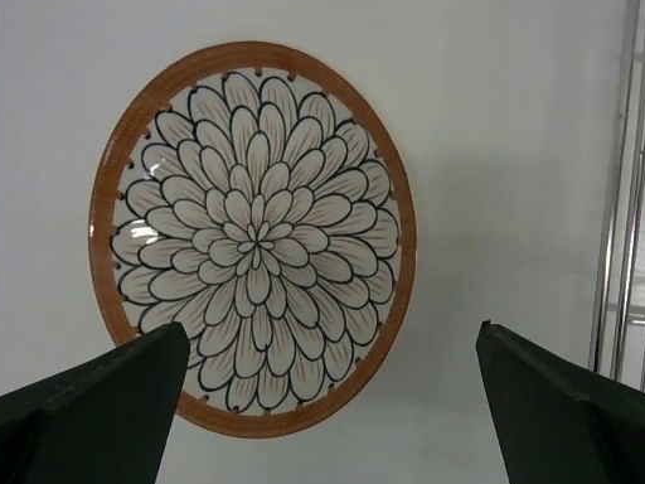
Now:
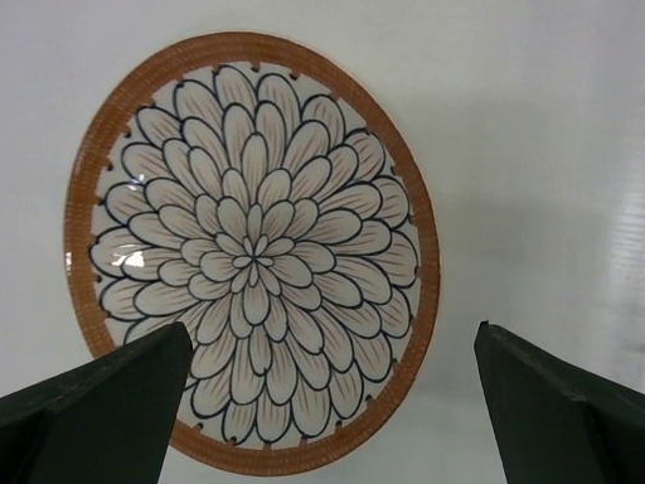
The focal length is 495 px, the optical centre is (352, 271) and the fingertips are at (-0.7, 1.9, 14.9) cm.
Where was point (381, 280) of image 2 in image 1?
[368, 255]
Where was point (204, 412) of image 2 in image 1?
[210, 386]
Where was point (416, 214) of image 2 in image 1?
[396, 189]
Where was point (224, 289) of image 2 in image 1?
[230, 273]
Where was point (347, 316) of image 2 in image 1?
[339, 291]
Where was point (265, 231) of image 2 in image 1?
[266, 218]
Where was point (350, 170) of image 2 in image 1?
[341, 159]
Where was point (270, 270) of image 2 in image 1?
[271, 253]
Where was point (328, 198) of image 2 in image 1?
[322, 185]
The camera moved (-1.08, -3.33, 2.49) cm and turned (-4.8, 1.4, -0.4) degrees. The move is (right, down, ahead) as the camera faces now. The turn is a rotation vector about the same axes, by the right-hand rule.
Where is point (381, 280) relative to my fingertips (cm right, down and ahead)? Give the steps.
Match in image 1: (368, 255)
Lens distortion: small
Corrected for the turn = (368, 255) rotated by (4.8, -1.4, 0.4) degrees = (356, 213)
Disparity in y = 213 − 280 = -67 px
Pixels from centre = 213 − 271 = -58 px
Depth = (focal length × move down − pixels from centre × move ahead) / disparity = (495 × (-3.33) − (-58) × 2.49) / (-67) = (-1648.35 − (-144.42)) / (-67) = -1503.93 / (-67) = 22.4 cm
Right of the camera = (x − centre x) × depth / focal length = (381 − 352) × 22.4 / 495 = 1.3 cm
Down from the camera = (y − centre y) × depth / focal length = (280 − 271) × 22.4 / 495 = 0.4 cm
Offset = (right, down, depth) − fingertips = (1.3, 0.4, 22.4) − (-0.7, 1.9, 14.9) = (2.0, -1.5, 7.5) cm
If I closed now, would that point be between the fingertips? no
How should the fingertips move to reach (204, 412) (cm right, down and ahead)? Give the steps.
Match in image 1: (210, 386)
Lens distortion: small
Corrected for the turn = (210, 386) rotated by (4.8, -1.4, 0.4) degrees = (199, 343)
Disparity in y = 343 − 412 = -69 px
Pixels from centre = 343 − 271 = 72 px
Depth = (focal length × move down − pixels from centre × move ahead) / disparity = (495 × (-3.33) − 72 × 2.49) / (-69) = (-1648.35 − 179.28) / (-69) = -1827.63 / (-69) = 26.5 cm
Right of the camera = (x − centre x) × depth / focal length = (204 − 352) × 26.5 / 495 = -7.9 cm
Down from the camera = (y − centre y) × depth / focal length = (412 − 271) × 26.5 / 495 = 7.5 cm
Offset = (right, down, depth) − fingertips = (-7.9, 7.5, 26.5) − (-0.7, 1.9, 14.9) = (-7.2, 5.6, 11.6) cm
If I closed now, would that point be between the fingertips? no
